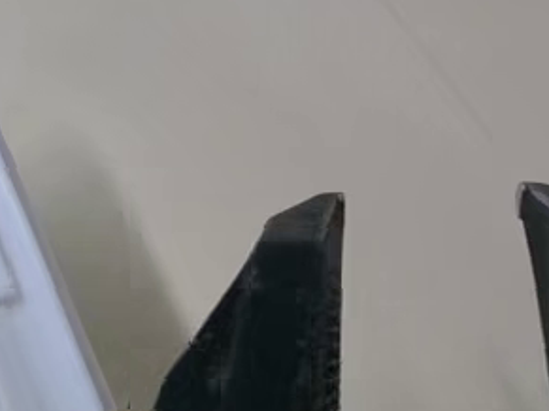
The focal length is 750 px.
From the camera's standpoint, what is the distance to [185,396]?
67mm

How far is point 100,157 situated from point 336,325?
21.2 cm

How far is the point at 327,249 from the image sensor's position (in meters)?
0.081

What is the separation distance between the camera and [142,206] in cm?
27.0

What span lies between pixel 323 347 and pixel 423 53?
27.4cm

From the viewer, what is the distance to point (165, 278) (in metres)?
0.252

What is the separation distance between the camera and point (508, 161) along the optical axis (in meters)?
0.288

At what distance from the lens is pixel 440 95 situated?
311mm

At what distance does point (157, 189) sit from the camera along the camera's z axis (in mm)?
275

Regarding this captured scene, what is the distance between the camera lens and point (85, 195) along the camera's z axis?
0.892 ft

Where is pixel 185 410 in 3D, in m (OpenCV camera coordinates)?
(-0.007, 0.017, 0.066)

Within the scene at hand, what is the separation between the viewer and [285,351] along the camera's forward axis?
0.219ft

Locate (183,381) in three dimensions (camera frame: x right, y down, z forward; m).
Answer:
(-0.008, 0.015, 0.068)

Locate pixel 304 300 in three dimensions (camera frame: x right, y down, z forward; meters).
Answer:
(0.003, 0.009, 0.072)
